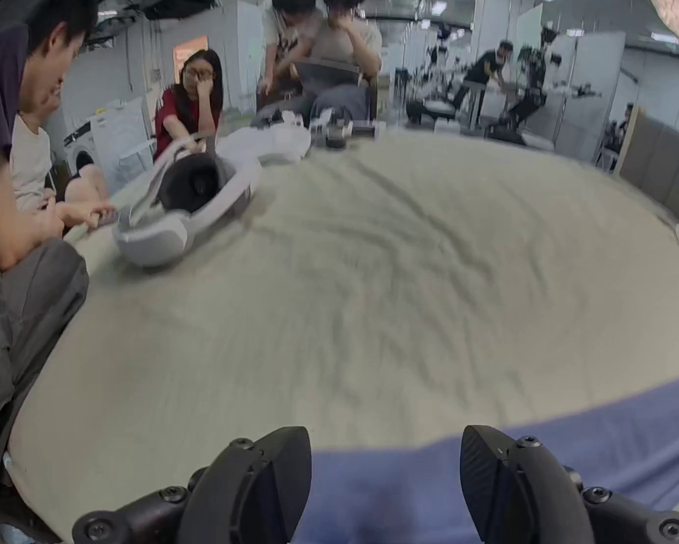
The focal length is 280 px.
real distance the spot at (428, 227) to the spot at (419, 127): 371.3 centimetres
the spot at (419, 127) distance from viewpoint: 339.6 centimetres
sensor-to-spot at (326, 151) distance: 68.4 centimetres
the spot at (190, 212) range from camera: 46.1 centimetres
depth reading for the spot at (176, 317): 26.6 centimetres
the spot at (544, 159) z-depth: 76.6 centimetres
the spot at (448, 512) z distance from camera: 11.5 centimetres
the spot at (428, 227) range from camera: 36.1 centimetres
